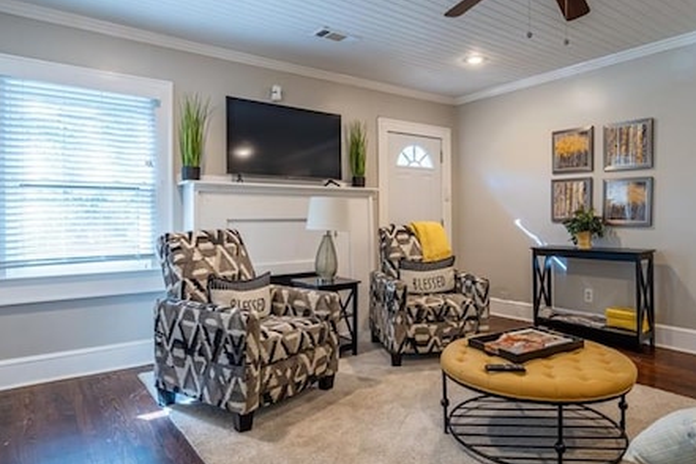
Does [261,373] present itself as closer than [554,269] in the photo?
Yes

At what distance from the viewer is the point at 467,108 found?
5.55m

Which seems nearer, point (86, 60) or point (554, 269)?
point (86, 60)

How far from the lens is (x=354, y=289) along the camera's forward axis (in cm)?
393

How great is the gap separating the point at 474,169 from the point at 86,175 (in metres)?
3.82

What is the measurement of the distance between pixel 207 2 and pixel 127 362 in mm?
2596

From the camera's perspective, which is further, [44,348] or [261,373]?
[44,348]

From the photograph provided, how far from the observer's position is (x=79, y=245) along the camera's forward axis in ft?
11.7

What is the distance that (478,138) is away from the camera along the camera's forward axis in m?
5.40

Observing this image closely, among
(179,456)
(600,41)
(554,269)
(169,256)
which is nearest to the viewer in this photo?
(179,456)

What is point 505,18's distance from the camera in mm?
3324

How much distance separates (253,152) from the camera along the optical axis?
13.8 feet

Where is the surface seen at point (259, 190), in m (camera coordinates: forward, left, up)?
(4.16, 0.73, 0.35)

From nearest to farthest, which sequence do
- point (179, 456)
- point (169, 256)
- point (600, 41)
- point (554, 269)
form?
point (179, 456) < point (169, 256) < point (600, 41) < point (554, 269)

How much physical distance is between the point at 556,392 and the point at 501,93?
13.1 feet

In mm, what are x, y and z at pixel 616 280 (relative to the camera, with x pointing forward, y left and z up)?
(4105, -2392, -429)

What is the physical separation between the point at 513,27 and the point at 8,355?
4.14 m

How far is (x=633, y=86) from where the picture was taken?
3965 millimetres

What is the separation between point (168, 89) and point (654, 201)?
4.04 metres

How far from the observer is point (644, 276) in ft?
12.5

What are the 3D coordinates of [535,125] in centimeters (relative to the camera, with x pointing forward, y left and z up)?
(477, -193, 109)

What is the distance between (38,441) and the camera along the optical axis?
2.54 metres

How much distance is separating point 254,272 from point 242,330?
1.33 meters
